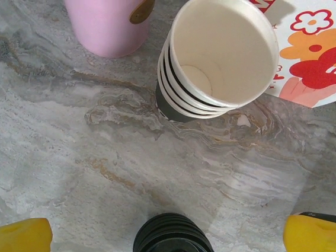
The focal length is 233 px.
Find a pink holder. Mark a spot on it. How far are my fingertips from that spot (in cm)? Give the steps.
Where the fingertips would meet: pixel (166, 230), depth: about 9.3 cm
Pink holder: pixel (110, 23), depth: about 24.4 cm
Forward = object depth - fingertip depth = 24.4 - 9.3 = 15.1 cm
Right of the fingertips: about -5.7 cm
Down from the fingertips: about -16.1 cm
Distance = sqrt(forward^2 + right^2 + down^2) = sqrt(15.1^2 + (-5.7)^2 + (-16.1)^2) = 22.8 cm
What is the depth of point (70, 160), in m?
0.299
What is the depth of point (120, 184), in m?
0.307
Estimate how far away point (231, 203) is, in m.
0.331
